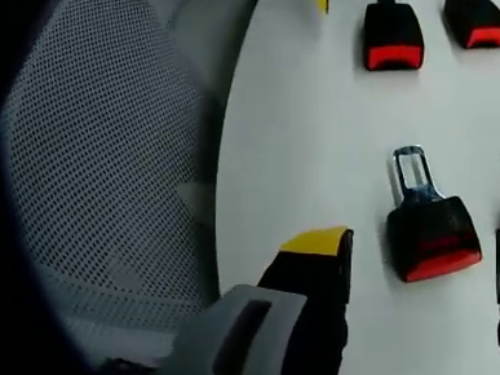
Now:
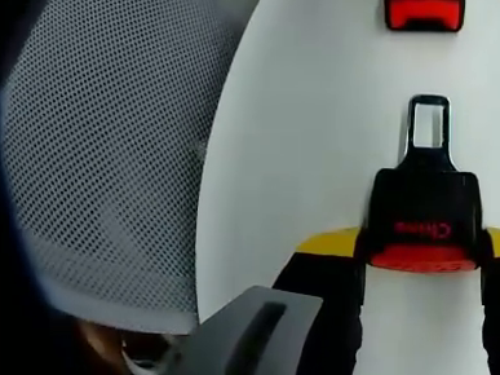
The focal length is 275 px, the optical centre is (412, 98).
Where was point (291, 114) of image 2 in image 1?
[292, 140]
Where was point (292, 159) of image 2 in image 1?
[300, 175]
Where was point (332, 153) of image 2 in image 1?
[332, 166]
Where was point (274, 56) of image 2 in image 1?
[268, 95]
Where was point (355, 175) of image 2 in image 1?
[353, 179]
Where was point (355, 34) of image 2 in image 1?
[333, 74]
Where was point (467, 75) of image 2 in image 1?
[423, 98]
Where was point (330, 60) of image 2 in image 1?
[316, 95]
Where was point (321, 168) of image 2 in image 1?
[325, 179]
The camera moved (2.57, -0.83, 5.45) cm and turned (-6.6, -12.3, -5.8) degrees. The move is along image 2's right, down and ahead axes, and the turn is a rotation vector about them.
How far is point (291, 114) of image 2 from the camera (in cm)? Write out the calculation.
Match in image 1: (292, 140)
Lens distortion: too large to triangulate
Depth by eye: about 16.0 cm
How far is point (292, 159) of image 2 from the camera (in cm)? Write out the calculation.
Match in image 1: (300, 175)
Lens distortion: too large to triangulate
Depth by eye: about 14.7 cm
